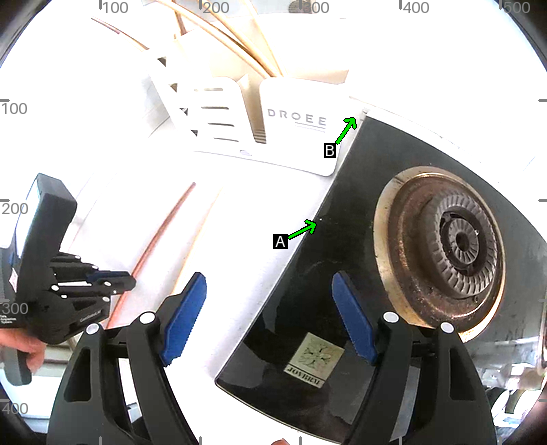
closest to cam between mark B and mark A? Mark A.
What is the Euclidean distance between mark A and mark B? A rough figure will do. 19 cm.
